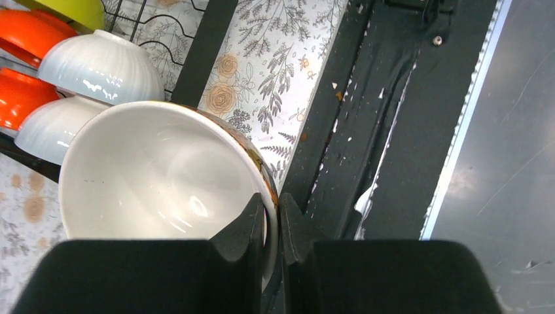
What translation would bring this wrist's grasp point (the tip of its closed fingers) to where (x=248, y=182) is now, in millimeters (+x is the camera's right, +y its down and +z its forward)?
(-15, -6, 14)

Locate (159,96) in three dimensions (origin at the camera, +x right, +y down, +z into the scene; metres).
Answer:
(-0.129, -0.069, 0.303)

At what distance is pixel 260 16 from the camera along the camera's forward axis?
34.4 centimetres

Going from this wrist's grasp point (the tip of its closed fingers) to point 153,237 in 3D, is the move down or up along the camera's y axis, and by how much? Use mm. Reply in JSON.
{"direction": "down", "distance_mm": 29}

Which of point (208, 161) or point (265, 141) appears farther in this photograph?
point (265, 141)

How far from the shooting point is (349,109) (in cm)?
31.1

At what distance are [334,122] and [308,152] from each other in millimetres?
45

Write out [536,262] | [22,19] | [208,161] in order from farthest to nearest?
[22,19] → [536,262] → [208,161]

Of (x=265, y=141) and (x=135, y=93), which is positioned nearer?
(x=135, y=93)

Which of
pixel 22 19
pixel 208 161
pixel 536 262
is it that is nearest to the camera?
pixel 208 161

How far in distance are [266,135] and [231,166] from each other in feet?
0.561

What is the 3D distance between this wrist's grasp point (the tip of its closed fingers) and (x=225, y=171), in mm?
37

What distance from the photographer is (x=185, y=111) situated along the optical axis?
11.8 cm

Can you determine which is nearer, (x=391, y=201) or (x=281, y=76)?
(x=391, y=201)

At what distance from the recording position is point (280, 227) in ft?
0.404

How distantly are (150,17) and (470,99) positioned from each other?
406 millimetres

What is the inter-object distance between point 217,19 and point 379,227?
0.931 ft

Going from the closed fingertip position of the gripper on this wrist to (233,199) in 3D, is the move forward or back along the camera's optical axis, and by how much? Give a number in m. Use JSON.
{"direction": "forward", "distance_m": 0.022}

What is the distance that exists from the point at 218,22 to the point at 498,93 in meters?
0.299

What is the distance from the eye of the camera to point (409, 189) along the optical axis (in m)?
0.289

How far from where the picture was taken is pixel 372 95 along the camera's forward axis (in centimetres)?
30.6

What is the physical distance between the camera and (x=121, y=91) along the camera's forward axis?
10.39 inches

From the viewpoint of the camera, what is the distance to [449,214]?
11.00 inches

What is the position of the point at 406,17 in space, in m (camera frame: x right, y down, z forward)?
(0.138, -0.154, 0.301)

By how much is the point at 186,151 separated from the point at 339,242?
0.147 meters

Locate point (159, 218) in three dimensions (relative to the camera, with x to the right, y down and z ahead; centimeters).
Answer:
(-7.5, 3.7, 17.5)

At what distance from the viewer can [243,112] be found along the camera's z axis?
1.118 ft
